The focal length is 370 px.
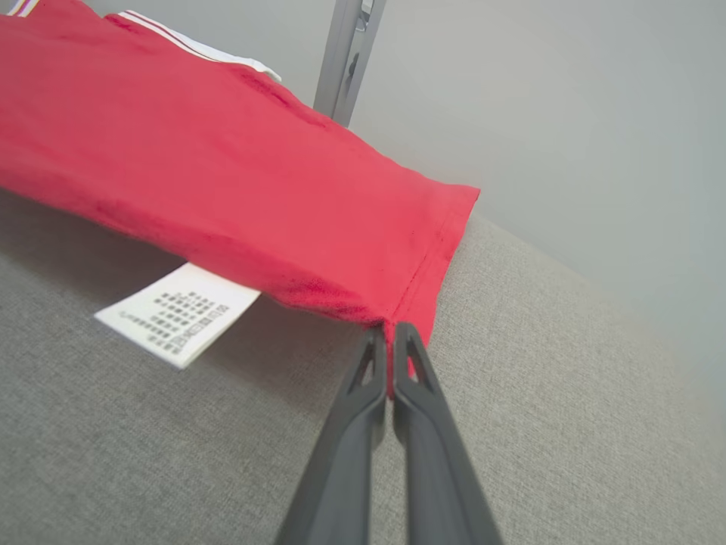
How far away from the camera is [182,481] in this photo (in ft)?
0.421

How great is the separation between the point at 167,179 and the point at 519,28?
525 mm

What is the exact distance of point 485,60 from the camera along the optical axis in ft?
1.795

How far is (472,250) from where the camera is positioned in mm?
307

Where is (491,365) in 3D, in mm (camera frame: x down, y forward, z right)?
(55, 215, 77)

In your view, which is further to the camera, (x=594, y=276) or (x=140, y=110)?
(x=594, y=276)

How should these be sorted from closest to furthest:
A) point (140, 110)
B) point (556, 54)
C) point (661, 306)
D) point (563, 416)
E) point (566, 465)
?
point (566, 465) < point (563, 416) < point (140, 110) < point (556, 54) < point (661, 306)

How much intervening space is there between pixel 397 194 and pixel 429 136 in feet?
1.308

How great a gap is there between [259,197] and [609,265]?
59.5 cm

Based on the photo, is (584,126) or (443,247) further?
(584,126)

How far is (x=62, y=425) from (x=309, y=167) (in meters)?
0.194

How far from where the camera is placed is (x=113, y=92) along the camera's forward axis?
236 millimetres

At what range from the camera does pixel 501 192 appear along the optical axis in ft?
2.030

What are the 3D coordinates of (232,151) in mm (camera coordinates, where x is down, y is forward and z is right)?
(-73, 238, -80)

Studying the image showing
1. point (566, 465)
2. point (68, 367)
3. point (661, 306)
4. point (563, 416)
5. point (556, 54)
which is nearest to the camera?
point (68, 367)

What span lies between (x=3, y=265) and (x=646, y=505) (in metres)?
0.337

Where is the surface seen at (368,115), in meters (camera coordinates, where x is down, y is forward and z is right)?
(-0.272, 0.668, 0.010)

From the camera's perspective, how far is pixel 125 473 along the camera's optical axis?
0.125 m

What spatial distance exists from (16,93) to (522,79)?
0.556 metres

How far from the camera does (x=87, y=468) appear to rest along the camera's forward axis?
0.123 meters

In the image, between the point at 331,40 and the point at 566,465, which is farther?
the point at 331,40

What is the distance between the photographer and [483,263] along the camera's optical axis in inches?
11.75

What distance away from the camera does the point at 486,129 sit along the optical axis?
0.586 m
